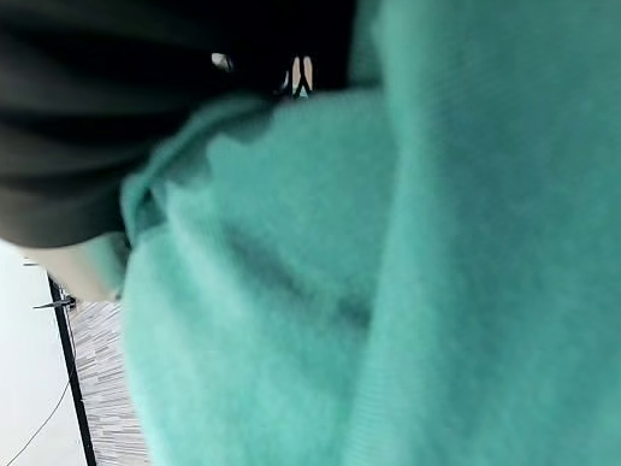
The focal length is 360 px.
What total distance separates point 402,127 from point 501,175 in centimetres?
1.7

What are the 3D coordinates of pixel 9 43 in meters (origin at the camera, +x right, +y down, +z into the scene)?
(-0.043, -0.027, 0.054)

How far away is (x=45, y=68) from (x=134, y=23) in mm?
15

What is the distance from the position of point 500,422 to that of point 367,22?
7.1 cm

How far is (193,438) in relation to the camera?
0.224 feet

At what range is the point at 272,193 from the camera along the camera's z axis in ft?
0.22

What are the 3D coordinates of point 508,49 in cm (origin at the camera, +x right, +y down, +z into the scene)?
(2.9, -2.6, 5.6)

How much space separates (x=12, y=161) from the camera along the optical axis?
68 mm

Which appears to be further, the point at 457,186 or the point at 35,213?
the point at 35,213

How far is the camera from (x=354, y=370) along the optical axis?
62 millimetres

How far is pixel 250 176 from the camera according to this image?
0.07 metres

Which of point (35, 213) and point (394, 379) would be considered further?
point (35, 213)

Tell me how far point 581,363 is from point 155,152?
85mm

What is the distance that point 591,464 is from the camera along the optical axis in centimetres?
5.4

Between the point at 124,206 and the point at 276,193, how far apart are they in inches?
1.53

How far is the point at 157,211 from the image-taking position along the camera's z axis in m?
0.08

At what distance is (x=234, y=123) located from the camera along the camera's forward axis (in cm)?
7.0

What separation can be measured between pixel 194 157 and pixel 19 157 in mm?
31

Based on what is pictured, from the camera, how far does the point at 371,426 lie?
0.194ft

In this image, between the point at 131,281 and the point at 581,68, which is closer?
the point at 581,68

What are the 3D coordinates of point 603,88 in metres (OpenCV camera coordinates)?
(0.043, -0.021, 0.055)
